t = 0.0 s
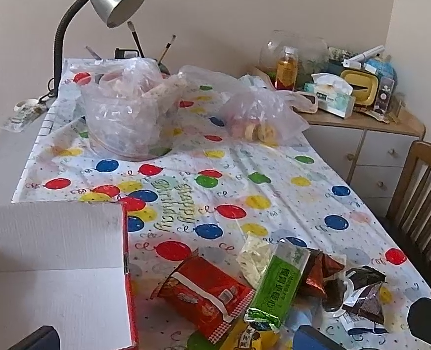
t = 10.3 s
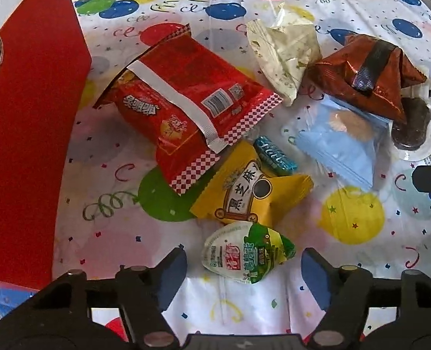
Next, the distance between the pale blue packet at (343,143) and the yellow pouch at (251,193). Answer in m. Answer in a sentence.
The yellow pouch at (251,193) lies at a distance from the pale blue packet at (343,143) of about 0.07 metres.

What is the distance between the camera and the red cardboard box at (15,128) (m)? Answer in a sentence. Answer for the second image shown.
The range from the camera to the red cardboard box at (15,128) is 0.12 metres.

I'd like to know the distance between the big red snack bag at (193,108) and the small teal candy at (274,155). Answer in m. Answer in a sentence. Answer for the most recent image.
The direct distance between the big red snack bag at (193,108) and the small teal candy at (274,155) works out to 0.06 metres.

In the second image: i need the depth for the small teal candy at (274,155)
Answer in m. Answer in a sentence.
The range from the camera to the small teal candy at (274,155) is 0.18 metres.

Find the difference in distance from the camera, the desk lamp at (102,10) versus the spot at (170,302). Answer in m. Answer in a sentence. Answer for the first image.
With the spot at (170,302) set to zero depth, the desk lamp at (102,10) sits at 0.38 metres.

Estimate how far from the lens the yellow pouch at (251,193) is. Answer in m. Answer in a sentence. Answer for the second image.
Along the camera's viewing axis, the yellow pouch at (251,193) is 0.15 metres out.

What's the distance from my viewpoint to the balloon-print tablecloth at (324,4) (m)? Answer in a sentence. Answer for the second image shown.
The picture puts the balloon-print tablecloth at (324,4) at a depth of 0.28 metres.

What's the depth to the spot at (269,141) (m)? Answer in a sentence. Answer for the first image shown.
The z-distance from the camera to the spot at (269,141) is 0.86 metres.

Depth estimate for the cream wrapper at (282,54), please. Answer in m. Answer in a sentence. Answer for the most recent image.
The cream wrapper at (282,54) is at a depth of 0.18 metres.

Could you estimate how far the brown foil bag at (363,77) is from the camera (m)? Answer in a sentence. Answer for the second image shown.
The camera is separated from the brown foil bag at (363,77) by 0.17 metres.

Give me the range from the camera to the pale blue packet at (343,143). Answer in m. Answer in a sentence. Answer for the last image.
By my estimate, the pale blue packet at (343,143) is 0.17 metres from the camera.

